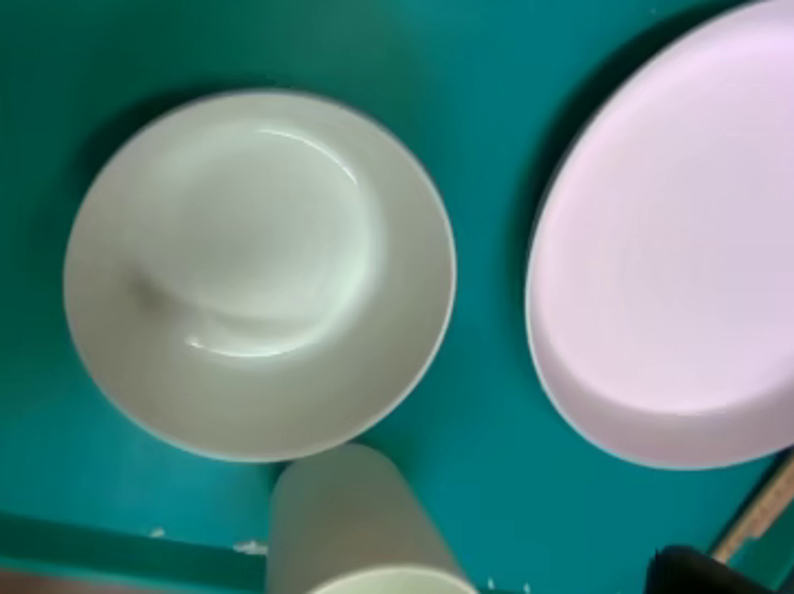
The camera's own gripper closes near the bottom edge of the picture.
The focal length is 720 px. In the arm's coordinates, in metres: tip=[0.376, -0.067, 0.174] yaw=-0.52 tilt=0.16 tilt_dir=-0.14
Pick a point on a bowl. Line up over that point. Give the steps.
Bowl: pixel (258, 271)
Going straight down, the gripper lands at: (232, 226)
Offset right in the image ≈ 0.009 m
Offset up in the image ≈ -0.017 m
Image right, in the arm's axes = (cos(yaw), sin(yaw)) = (cos(-0.52), sin(-0.52)) = (0.868, -0.497)
Image up, in the arm's axes = (-sin(yaw), cos(yaw)) = (0.497, 0.868)
Move = offset right × image right + offset up × image up = 0.009 × (0.868, -0.497) + (-0.017) × (0.497, 0.868) = (-0.001, -0.019) m
Target = tip + move = (0.376, -0.067) + (-0.001, -0.019) = (0.375, -0.086) m
Distance to move = √((-0.001)² + (-0.019)²) = 0.019 m
Lined up before the move (within 0.02 m)? 0.019 < 0.02, so yes
